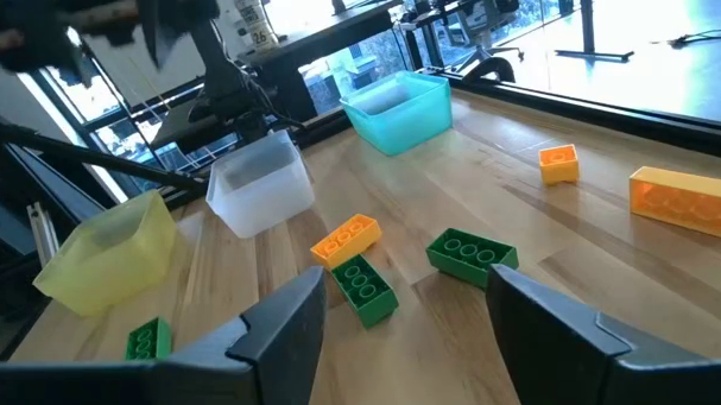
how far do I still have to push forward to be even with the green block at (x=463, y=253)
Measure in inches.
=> Approx. 6.9 in
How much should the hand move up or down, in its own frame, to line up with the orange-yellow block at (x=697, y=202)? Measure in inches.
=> Down by 1.0 in
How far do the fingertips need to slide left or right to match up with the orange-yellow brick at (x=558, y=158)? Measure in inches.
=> Right by 6.4 in
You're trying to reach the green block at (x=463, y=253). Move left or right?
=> Right
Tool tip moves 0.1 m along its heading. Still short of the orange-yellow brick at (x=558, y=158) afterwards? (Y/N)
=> Y
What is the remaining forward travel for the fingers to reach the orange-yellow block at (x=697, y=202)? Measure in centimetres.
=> Approx. 14.6 cm
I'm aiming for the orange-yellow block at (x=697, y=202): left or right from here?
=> Right
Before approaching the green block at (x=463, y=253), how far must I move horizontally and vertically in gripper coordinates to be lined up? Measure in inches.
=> Right by 2.3 in, down by 3.1 in
